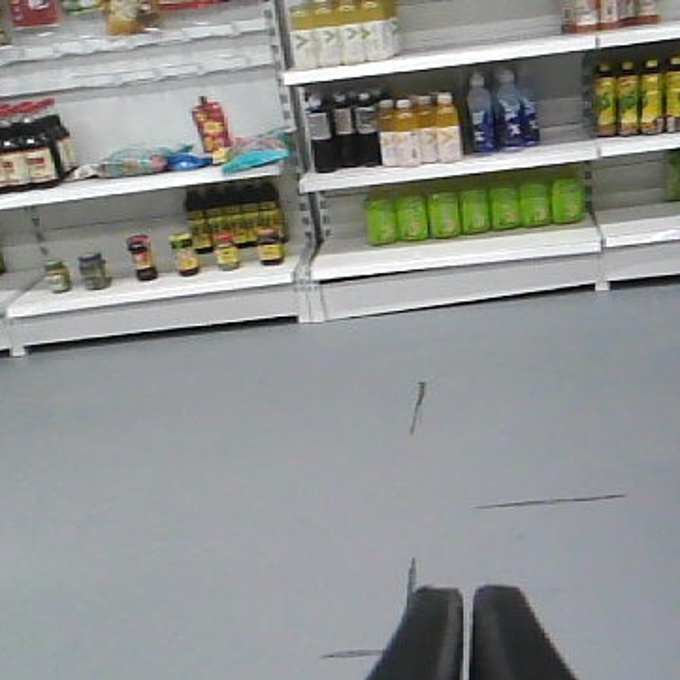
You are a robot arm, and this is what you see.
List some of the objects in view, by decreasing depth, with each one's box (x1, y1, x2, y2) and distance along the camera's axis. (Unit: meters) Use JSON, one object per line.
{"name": "green bottle", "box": [490, 177, 522, 230], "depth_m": 3.018}
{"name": "green bottle", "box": [518, 173, 552, 228], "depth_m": 3.013}
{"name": "green bottle", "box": [365, 192, 399, 247], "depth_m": 3.008}
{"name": "white metal shelf", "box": [311, 219, 601, 283], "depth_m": 3.003}
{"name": "green bottle", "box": [550, 168, 586, 224], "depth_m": 2.992}
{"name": "green bottle", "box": [428, 188, 461, 239], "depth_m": 2.991}
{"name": "green bottle", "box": [458, 183, 490, 235], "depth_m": 2.990}
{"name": "green bottle", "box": [396, 188, 429, 241], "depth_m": 2.989}
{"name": "white metal shelf", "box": [8, 252, 298, 320], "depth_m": 2.950}
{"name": "white metal shelf", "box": [300, 126, 597, 192], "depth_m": 2.872}
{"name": "yellow bottle", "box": [435, 92, 463, 162], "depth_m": 2.760}
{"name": "white metal shelf", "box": [281, 34, 595, 87], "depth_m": 2.705}

